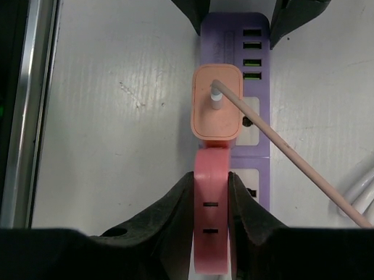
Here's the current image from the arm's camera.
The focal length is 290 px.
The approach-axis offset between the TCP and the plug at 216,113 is 2.7 centimeters.
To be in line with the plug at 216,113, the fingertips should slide 0.2 centimeters to the right.
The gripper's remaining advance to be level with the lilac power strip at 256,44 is 10.2 centimeters.
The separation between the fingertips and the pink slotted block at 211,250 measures 10.6 centimeters.
